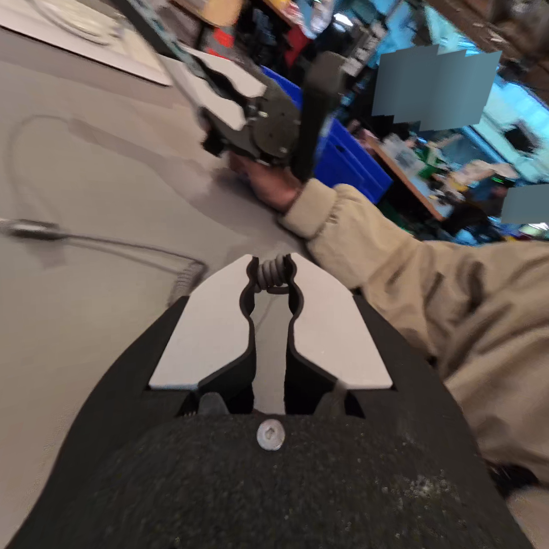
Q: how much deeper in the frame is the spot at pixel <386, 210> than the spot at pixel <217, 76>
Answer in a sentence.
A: The depth of the spot at pixel <386, 210> minus the depth of the spot at pixel <217, 76> comes out to 2.051m.
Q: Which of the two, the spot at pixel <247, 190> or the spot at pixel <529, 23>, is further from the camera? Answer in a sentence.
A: Between the spot at pixel <247, 190> and the spot at pixel <529, 23>, the one lying at greater depth is the spot at pixel <529, 23>.
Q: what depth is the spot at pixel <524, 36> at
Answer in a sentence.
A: The spot at pixel <524, 36> is at a depth of 4.366m.
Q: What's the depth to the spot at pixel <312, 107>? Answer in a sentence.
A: Measured from the camera, the spot at pixel <312, 107> is 0.193m away.
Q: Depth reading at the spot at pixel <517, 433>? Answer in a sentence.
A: The spot at pixel <517, 433> is at a depth of 0.218m.
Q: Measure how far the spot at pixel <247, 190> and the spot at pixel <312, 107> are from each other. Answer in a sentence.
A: In the real scene, the spot at pixel <247, 190> and the spot at pixel <312, 107> are separated by 0.175m, point to point.
